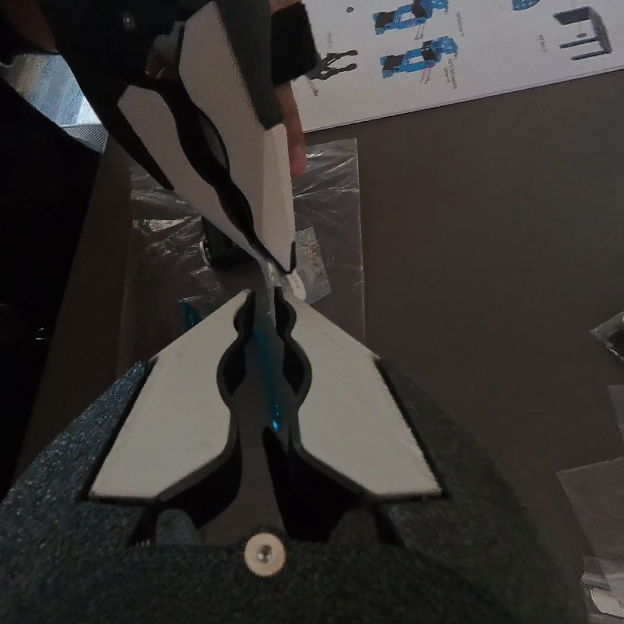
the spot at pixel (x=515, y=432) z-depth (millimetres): 216
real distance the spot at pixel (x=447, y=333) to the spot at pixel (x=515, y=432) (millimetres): 66
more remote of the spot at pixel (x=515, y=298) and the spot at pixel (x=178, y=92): spot at pixel (x=515, y=298)
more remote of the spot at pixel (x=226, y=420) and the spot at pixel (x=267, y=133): spot at pixel (x=267, y=133)
